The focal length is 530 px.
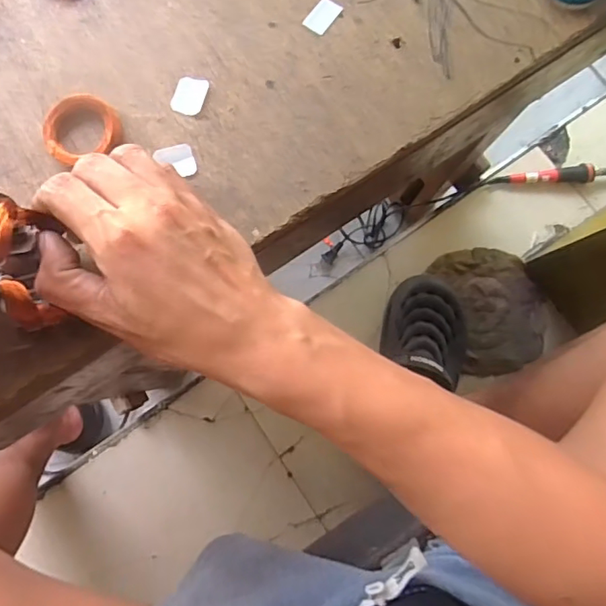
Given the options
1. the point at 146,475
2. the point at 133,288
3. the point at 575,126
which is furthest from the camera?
the point at 575,126

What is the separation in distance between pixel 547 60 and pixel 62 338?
1.144 ft

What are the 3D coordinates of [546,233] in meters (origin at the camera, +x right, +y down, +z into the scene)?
(0.375, -0.112, 0.835)

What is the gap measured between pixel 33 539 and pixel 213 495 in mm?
247

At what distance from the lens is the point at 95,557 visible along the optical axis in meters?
0.762

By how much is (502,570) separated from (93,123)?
33.2 cm

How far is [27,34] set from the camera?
12.49 inches

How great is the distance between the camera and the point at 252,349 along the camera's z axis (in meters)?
0.263

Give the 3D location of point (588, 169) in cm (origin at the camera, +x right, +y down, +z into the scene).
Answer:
(43.8, -21.0, 82.2)

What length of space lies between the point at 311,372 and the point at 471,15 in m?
0.256

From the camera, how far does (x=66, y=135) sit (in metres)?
0.310

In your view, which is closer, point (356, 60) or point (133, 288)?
point (133, 288)

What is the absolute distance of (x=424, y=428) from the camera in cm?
27.9

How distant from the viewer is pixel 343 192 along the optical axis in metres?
0.320

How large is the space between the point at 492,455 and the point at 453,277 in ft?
1.873

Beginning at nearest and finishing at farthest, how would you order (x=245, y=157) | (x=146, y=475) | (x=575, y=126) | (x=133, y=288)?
1. (x=133, y=288)
2. (x=245, y=157)
3. (x=146, y=475)
4. (x=575, y=126)

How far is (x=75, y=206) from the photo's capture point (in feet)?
0.801

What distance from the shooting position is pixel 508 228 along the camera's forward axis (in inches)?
32.96

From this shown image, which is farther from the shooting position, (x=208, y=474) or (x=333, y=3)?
(x=208, y=474)

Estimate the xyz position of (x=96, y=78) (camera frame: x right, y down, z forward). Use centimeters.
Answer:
(-13.2, -14.4, 31.6)

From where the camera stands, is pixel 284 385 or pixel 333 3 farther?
pixel 333 3

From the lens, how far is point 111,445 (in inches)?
30.68

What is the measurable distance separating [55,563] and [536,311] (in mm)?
760
